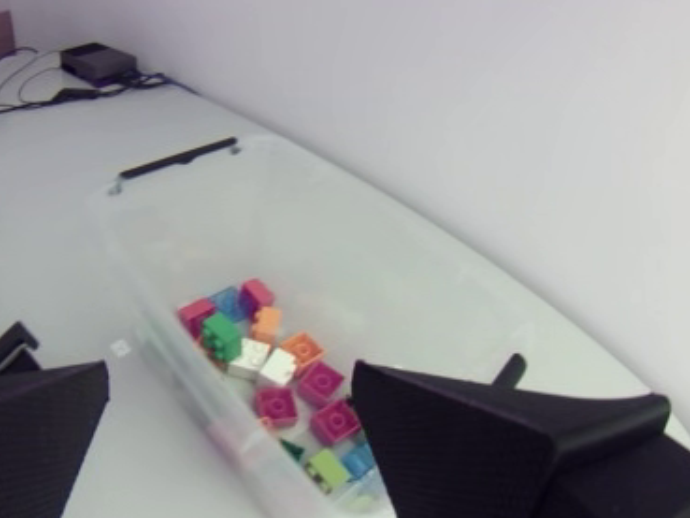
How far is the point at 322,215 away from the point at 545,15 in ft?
1.259

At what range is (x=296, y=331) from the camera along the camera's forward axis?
1.374 ft

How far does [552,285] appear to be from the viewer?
22.63 inches

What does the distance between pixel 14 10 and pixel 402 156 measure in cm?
199.2

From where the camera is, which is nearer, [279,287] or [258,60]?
[279,287]

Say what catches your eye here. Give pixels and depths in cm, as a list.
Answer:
- container (214,245): 38.0 cm

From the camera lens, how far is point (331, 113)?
0.681m

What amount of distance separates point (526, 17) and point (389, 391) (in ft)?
1.717

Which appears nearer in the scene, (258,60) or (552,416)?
(552,416)

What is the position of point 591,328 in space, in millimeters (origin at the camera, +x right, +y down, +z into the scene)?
(378, 97, 556)

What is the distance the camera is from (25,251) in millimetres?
414

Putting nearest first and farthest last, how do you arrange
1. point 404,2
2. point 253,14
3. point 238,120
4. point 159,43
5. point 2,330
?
point 2,330, point 404,2, point 253,14, point 238,120, point 159,43

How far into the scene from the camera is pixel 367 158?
68.2 cm

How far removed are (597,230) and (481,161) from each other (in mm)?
190

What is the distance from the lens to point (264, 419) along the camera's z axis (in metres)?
0.322

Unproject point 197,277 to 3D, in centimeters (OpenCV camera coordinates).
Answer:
(-13.9, 1.8, 38.5)

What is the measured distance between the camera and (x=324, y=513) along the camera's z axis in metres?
0.150

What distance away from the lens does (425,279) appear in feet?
1.000
